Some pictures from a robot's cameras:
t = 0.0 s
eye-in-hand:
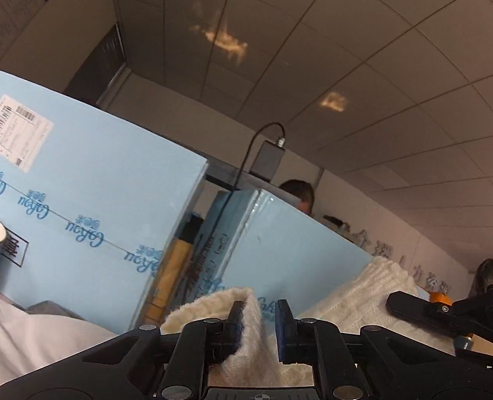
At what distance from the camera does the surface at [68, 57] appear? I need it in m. 2.34 m
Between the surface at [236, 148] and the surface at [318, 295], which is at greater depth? the surface at [236, 148]
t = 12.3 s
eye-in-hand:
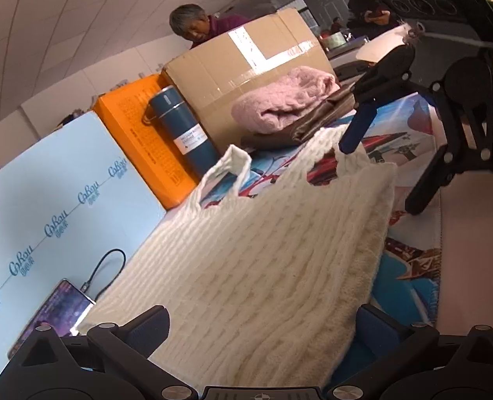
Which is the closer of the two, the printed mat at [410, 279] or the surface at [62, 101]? the printed mat at [410, 279]
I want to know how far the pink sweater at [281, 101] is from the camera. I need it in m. 0.50 m
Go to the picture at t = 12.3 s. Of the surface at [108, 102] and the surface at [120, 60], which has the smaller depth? the surface at [108, 102]
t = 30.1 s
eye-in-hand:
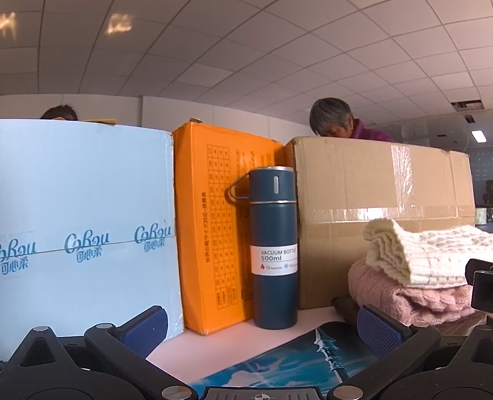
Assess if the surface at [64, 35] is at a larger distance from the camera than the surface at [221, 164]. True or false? true
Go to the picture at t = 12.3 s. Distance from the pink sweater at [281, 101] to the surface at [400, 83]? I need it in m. 0.31 m
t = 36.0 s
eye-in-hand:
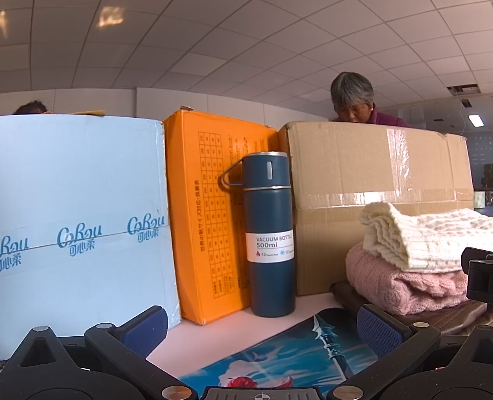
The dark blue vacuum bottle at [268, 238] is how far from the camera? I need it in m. 0.38 m
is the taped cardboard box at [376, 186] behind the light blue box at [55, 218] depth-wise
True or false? true
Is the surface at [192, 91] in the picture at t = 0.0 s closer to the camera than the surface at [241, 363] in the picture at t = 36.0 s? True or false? false
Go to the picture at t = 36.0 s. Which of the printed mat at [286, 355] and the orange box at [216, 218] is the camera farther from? the orange box
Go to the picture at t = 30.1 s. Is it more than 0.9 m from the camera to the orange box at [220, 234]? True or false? false
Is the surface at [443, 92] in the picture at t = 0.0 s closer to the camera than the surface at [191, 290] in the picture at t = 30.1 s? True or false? false
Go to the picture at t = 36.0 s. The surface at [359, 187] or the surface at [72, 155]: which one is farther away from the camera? the surface at [359, 187]
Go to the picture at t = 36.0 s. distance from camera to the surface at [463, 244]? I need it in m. 0.26 m
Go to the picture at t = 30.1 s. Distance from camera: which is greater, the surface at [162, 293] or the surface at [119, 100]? the surface at [119, 100]
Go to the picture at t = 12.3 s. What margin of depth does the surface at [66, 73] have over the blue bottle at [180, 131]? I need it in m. 2.89 m
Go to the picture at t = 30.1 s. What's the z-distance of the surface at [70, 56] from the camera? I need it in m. 2.48 m
